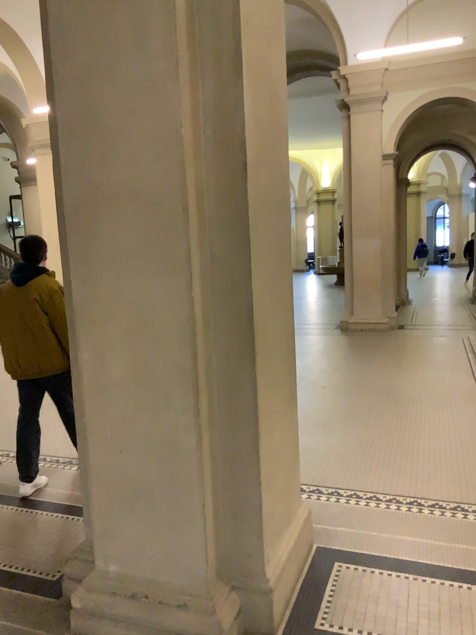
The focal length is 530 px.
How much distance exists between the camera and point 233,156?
202 centimetres

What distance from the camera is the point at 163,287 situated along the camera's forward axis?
198 centimetres

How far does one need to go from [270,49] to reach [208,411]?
159 cm

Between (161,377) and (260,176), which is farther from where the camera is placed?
(260,176)

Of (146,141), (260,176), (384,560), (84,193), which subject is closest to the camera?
(146,141)

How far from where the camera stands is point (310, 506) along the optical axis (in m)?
3.21

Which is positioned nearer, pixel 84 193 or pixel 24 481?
pixel 84 193

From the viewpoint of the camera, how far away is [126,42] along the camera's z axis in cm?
190

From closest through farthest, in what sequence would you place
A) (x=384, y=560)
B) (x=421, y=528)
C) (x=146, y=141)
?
(x=146, y=141) < (x=384, y=560) < (x=421, y=528)

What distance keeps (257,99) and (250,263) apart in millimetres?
716

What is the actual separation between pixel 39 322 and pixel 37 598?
68.0 inches

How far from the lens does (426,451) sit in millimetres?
3959

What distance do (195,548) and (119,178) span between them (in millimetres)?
1479

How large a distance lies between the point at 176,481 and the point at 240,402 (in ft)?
1.32

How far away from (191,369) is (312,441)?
2.50 metres

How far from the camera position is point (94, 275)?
6.84 ft

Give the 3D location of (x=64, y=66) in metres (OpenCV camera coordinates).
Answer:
(-0.67, -0.95, 2.04)

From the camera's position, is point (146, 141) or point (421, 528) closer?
point (146, 141)

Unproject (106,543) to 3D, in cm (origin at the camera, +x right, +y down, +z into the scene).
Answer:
(-56, 100, 225)

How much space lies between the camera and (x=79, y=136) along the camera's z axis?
80.2 inches

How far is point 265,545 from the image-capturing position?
230 cm

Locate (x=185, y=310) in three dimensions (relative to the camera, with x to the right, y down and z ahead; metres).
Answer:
(-0.20, 0.00, 2.01)

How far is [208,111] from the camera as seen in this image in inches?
80.4
